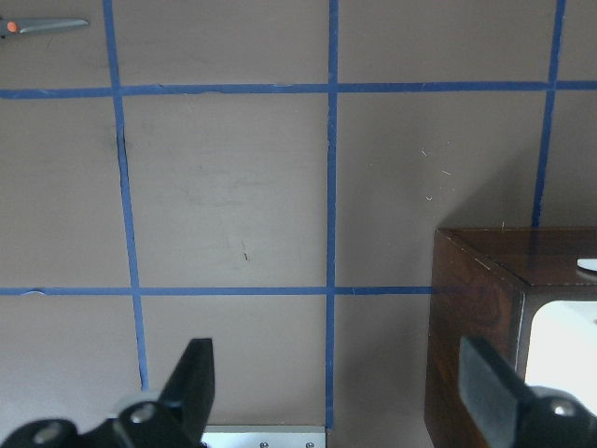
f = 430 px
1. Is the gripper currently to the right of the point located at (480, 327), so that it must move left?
No
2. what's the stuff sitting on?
A flat grey surface marked with a grid
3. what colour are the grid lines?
The grid lines are blue.
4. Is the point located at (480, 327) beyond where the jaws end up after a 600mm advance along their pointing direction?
No
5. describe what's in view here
A flat surface with a grid of lines is seen from above, with part of a scissors-like tool at the top left. A box-shaped object with a white front panel is at the right edge, and a pale strip with small dark marks is at the bottom. Dark gripper fingers show in the lower corners.
